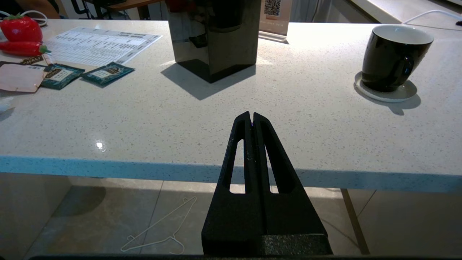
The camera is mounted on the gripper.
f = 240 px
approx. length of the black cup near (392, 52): 12.9 cm
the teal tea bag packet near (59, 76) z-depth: 49.0 cm
